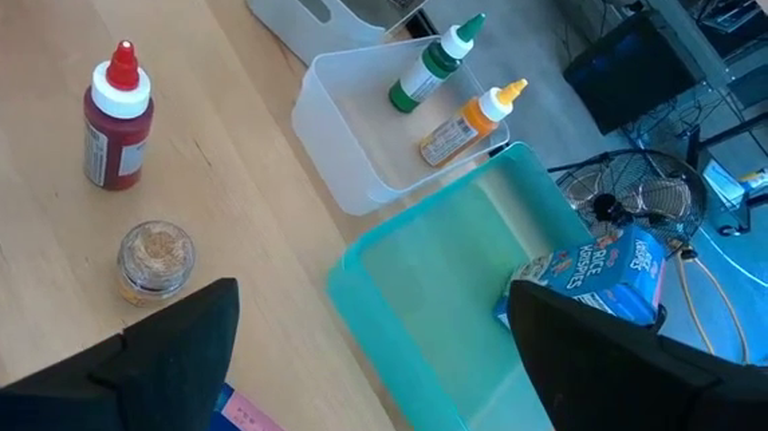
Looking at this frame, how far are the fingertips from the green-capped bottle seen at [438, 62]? 35.0 cm
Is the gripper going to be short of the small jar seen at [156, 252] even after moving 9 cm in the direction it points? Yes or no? yes
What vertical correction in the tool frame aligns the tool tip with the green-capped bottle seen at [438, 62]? up: 5.5 cm
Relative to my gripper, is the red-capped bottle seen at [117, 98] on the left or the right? left
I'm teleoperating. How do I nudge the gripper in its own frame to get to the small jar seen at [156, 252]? left: 10.8 cm, down: 4.0 cm, forward: 11.7 cm
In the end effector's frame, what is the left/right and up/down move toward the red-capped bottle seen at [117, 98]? left: 12.1 cm, up: 3.9 cm
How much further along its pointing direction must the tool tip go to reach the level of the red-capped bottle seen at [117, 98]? 13.0 cm
